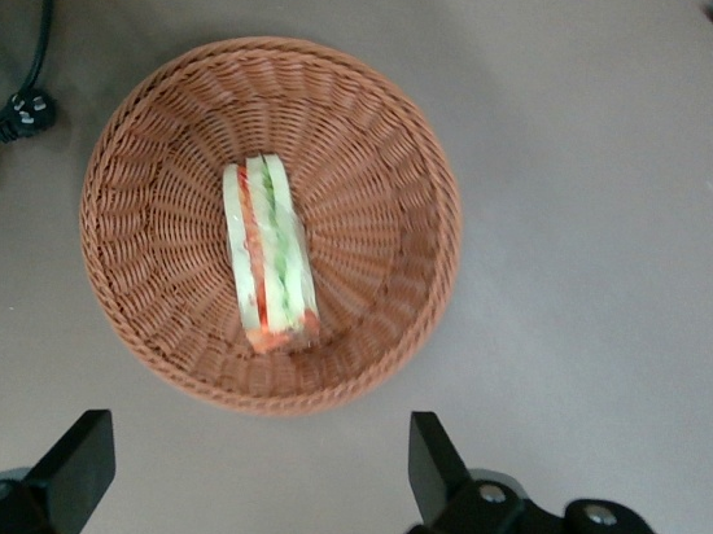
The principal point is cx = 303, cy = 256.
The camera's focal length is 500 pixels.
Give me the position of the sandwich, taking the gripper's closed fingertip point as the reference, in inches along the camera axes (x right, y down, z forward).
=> (-0.4, -2.1, 7.1)
